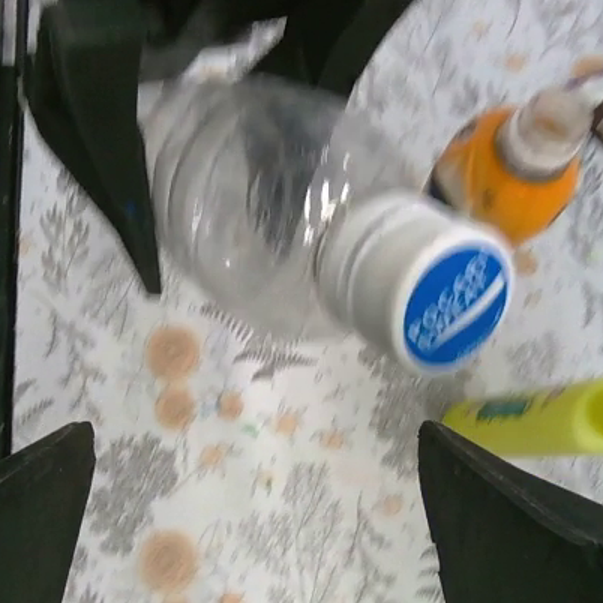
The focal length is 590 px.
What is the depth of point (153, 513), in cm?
41.2
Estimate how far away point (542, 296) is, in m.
0.449
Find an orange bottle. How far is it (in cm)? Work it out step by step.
Pixel: (507, 173)
Opposite edges: (469, 123), (575, 188)
Span in pixels = sqrt((575 - 469)^2 + (188 - 123)^2) = 124 px
Real span ≈ 5.7 cm
Depth = focal length * real span / span in pixels = 590 * 5.7 / 124 = 27.1 cm
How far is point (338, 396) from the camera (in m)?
0.430
